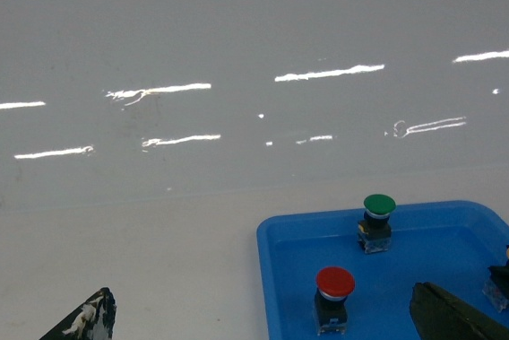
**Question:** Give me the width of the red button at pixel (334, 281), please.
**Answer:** approx. 37 millimetres

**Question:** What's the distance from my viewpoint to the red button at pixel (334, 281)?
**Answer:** approx. 361 millimetres

